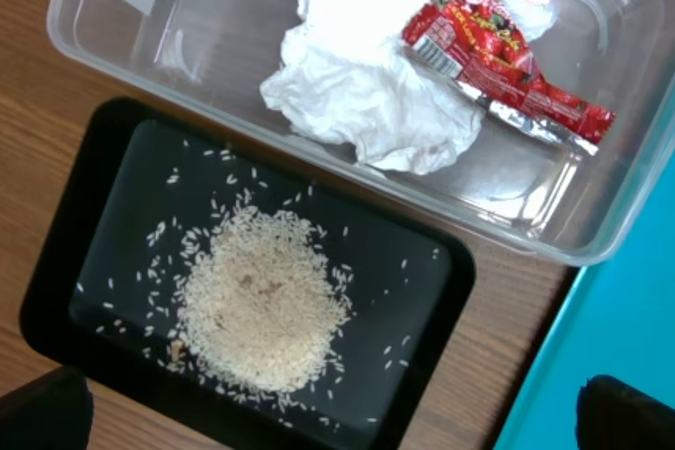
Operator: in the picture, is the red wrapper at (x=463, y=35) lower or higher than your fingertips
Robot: Higher
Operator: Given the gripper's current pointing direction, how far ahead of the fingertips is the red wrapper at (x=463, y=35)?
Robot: Approximately 0.259 meters
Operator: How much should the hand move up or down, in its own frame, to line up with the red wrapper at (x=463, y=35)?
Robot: Up 0.034 meters
